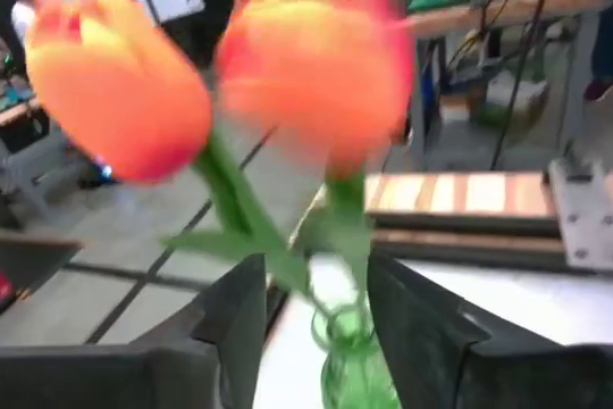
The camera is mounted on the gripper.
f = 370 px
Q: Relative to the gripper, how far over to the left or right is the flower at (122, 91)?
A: 0.045 m left
